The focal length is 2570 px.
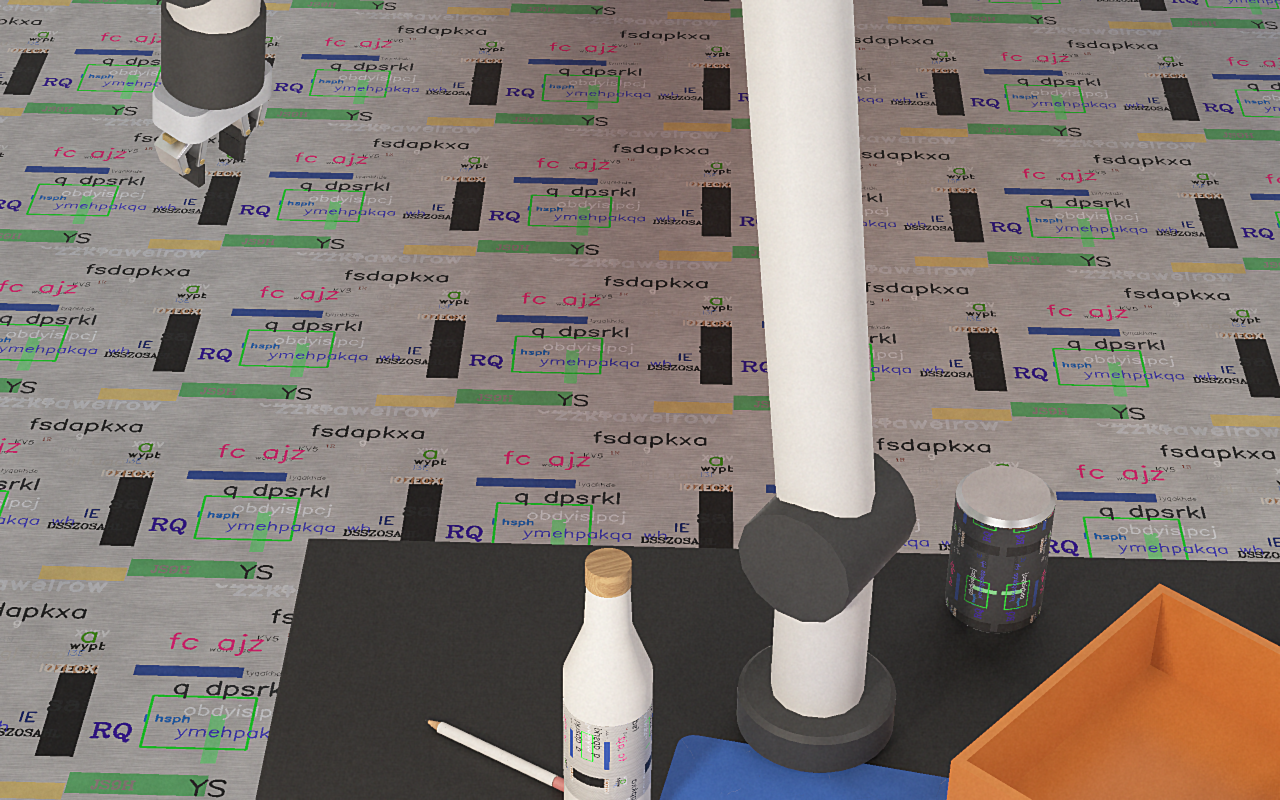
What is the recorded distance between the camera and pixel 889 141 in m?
3.728

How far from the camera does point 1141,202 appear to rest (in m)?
3.600

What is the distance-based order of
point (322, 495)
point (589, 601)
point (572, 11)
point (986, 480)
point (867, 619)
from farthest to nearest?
point (572, 11) > point (322, 495) > point (986, 480) > point (867, 619) > point (589, 601)

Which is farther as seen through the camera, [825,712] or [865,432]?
[825,712]

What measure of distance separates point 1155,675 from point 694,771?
359mm

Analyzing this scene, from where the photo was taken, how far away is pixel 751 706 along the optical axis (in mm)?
1830

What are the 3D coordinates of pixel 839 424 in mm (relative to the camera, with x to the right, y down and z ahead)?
(131, 16, 1680)

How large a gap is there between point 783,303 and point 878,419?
1.560m

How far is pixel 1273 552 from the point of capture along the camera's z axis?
2981 millimetres

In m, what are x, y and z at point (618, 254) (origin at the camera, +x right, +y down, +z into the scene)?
(-0.029, -0.197, 3.478)

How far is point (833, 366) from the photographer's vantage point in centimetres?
165.5

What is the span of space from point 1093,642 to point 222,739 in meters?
1.180

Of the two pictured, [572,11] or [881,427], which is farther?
[572,11]

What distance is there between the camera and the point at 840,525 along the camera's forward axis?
1714 mm

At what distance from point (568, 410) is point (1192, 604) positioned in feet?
4.651

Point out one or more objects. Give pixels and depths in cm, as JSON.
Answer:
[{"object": "bottle", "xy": [607, 691], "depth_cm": 168.4}]

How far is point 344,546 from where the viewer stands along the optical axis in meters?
2.027

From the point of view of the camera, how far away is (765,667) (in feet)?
6.115
